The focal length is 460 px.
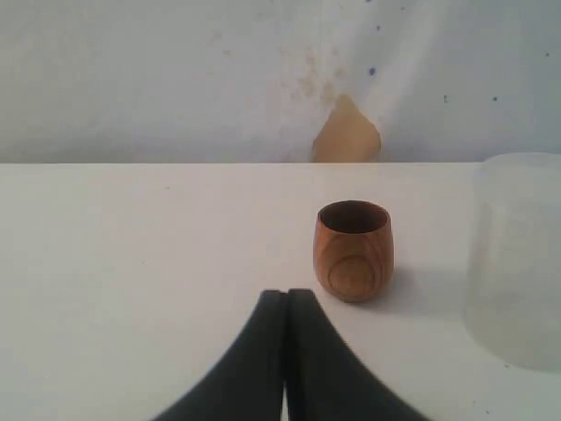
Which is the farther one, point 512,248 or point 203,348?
point 203,348

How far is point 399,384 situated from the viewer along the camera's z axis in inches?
13.58

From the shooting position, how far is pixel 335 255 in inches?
15.98

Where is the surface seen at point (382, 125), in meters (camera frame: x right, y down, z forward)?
(0.167, -0.139, 0.746)

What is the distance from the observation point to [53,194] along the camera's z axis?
0.691 metres

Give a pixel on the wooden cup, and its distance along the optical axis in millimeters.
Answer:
[351,249], 398 millimeters

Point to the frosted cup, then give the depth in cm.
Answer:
(527,260), 32.0 cm

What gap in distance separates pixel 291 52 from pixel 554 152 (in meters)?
0.450

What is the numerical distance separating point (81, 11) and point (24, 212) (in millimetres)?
323

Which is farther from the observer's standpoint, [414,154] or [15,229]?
[414,154]

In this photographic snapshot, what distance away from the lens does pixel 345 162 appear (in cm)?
77.9

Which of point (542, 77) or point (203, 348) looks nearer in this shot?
point (203, 348)

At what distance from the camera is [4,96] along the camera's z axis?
2.579ft

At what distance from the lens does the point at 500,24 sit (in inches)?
25.85

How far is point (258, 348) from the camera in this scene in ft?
0.284

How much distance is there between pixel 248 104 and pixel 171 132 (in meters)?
0.147

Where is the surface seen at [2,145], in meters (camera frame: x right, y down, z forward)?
(-0.503, -0.118, 0.832)

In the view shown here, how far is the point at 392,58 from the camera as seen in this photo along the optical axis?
69.5 centimetres

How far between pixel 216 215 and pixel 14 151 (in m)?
0.476
